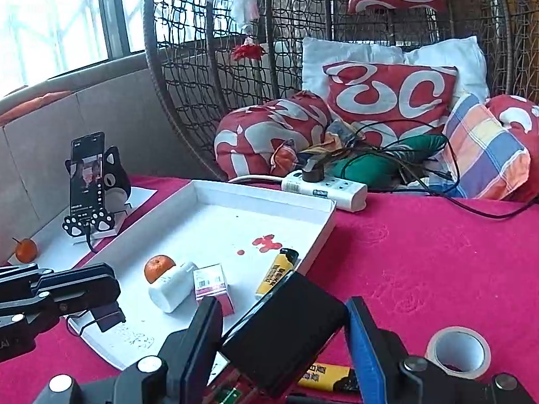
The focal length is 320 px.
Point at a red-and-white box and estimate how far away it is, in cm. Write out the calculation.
Position in the image: (209, 280)
Endpoints: (195, 296), (228, 288)
Size in the image = sqrt((228 - 195)^2 + (296 - 288)^2) = 34 px
Real size: about 3.4 cm
Depth = focal length * real size / size in the image = 320 * 3.4 / 34 = 32.0 cm
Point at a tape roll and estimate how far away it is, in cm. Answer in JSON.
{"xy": [461, 352], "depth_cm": 20.3}
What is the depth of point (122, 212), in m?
0.52
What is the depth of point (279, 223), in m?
0.45
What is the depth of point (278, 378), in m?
0.10
